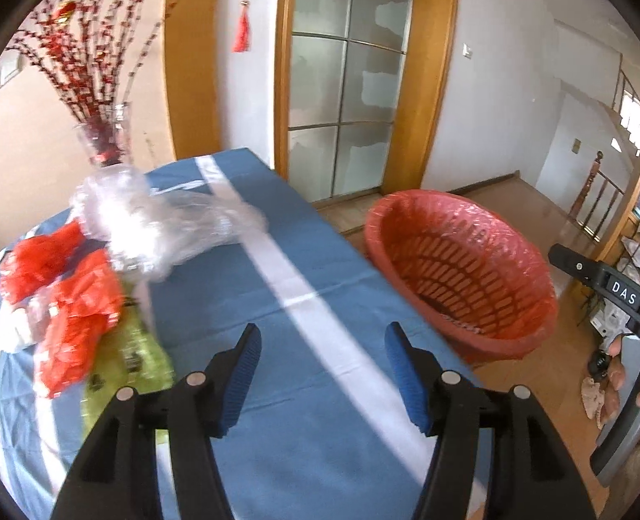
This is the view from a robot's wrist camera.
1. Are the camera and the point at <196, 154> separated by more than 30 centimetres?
Yes
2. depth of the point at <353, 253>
About 24.6 centimetres
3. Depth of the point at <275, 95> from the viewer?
About 74.0 centimetres
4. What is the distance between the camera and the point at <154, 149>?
About 64.0 centimetres
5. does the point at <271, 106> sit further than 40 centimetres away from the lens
Yes
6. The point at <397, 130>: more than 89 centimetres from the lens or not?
Yes
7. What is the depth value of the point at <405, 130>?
About 141.4 centimetres
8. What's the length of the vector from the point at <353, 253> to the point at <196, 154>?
About 73.0 centimetres
